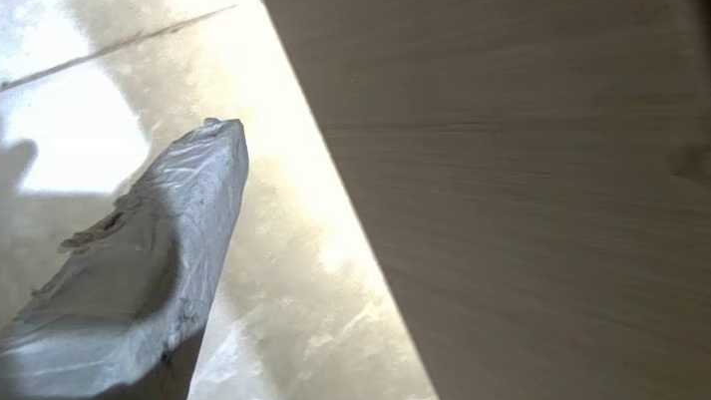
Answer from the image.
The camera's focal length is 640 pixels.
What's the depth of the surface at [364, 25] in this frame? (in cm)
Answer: It's about 27.2 centimetres away.
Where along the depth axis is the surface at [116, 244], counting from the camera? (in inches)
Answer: Estimated at 3.7 inches.
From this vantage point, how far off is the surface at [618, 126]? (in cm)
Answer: The depth is 17.4 centimetres.
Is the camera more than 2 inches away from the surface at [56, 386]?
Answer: Yes.
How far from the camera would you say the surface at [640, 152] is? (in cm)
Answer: I'd estimate 17.1 centimetres.
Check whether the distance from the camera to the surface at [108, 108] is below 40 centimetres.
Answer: No.
